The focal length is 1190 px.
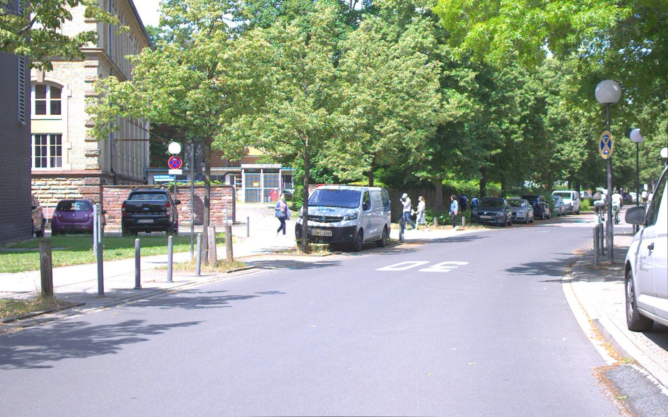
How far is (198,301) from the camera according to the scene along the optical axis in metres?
17.3

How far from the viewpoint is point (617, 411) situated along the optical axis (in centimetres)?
814

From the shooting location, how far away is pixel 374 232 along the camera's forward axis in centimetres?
3510

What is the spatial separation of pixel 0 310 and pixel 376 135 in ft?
80.0

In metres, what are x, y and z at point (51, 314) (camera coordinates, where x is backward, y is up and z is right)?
(-14.83, -1.36, -3.49)

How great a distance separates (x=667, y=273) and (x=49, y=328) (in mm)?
7094

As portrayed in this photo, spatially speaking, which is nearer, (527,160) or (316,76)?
(316,76)

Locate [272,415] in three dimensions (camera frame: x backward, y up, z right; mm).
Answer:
(-7845, -1379, -391)

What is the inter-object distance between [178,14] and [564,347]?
15238 mm

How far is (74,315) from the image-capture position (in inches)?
594

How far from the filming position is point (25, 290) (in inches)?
740

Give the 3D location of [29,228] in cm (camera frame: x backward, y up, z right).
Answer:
(-3826, -76, -971)

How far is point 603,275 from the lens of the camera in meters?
22.6

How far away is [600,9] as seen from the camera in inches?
724

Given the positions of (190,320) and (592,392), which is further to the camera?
(190,320)

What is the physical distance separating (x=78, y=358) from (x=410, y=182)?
54.5m

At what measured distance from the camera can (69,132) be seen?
55.2m

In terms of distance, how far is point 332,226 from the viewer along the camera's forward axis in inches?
1347

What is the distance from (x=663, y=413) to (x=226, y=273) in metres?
16.0

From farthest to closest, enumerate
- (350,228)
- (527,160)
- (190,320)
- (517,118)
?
(527,160)
(517,118)
(350,228)
(190,320)

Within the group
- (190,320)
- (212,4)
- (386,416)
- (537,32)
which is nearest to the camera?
(386,416)

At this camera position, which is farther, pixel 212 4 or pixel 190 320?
pixel 212 4

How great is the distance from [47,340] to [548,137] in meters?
57.5
